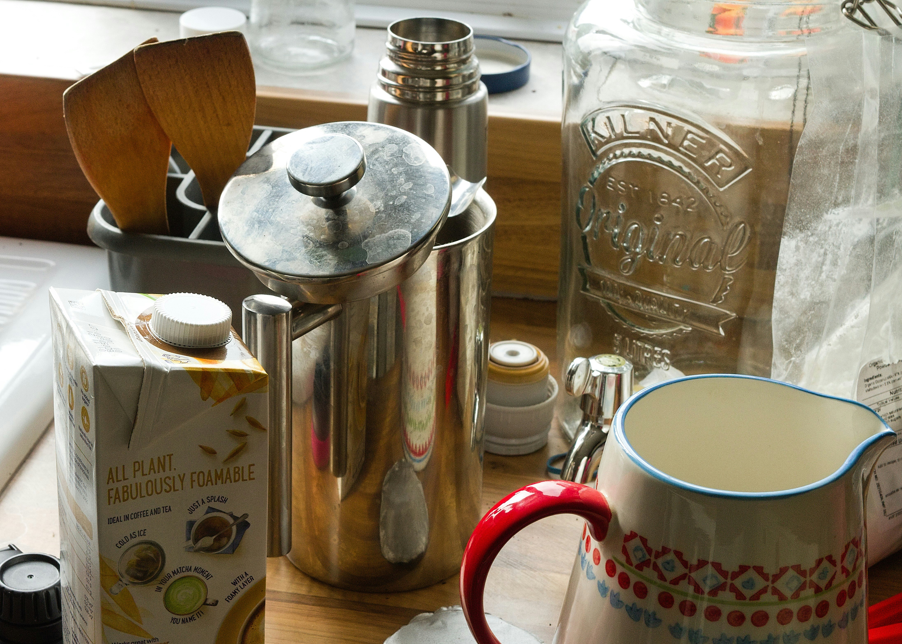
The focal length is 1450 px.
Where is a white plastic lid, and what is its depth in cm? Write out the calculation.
Position in the image: (191, 320)
Endpoints: (150, 315), (231, 327)
Size in pixels = √((231 − 150)² + (327 − 315)²) = 82 px
Actual size ≈ 3.4 cm
Distance = focal length × actual size / size in pixels = 1450 × 3.4 / 82 = 60.1 cm
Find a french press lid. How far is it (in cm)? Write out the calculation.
Position in the image: (336, 211)
Endpoints: (222, 234), (449, 188)
Size in pixels = √((449 − 222)² + (234 − 188)²) = 232 px
Actual size ≈ 10.5 cm
Distance = focal length × actual size / size in pixels = 1450 × 10.5 / 232 = 65.6 cm
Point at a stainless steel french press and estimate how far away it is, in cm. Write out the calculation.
Position in the image: (366, 349)
Endpoints: (345, 125), (391, 587)
Size in pixels = √((391 − 345)² + (587 − 125)²) = 464 px
Actual size ≈ 22.6 cm
Distance = focal length × actual size / size in pixels = 1450 × 22.6 / 464 = 70.6 cm
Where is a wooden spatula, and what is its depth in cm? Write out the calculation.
Position in the image: (120, 144)
Endpoints: (98, 70), (147, 231)
Size in pixels = √((147 − 98)² + (231 − 70)²) = 168 px
Actual size ≈ 9.2 cm
Distance = focal length × actual size / size in pixels = 1450 × 9.2 / 168 = 79.4 cm
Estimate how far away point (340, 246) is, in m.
0.639
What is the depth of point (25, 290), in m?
1.063
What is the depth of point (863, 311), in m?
0.790
